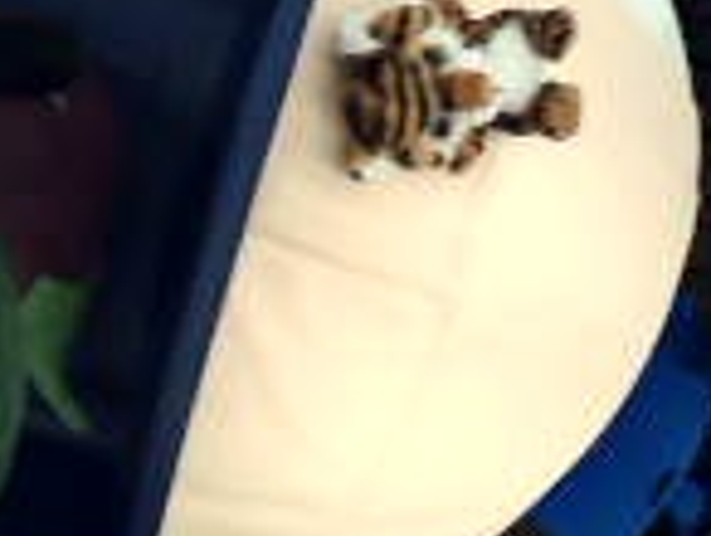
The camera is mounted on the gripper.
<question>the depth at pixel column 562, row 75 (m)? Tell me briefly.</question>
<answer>Roughly 0.32 m from the viewpoint.</answer>
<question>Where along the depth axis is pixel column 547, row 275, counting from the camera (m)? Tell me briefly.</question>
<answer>That's 0.34 m.</answer>
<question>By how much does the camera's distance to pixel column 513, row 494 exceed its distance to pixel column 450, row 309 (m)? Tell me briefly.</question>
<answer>About 0.11 m further away.</answer>
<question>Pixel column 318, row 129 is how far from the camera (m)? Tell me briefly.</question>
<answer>About 0.22 m.</answer>
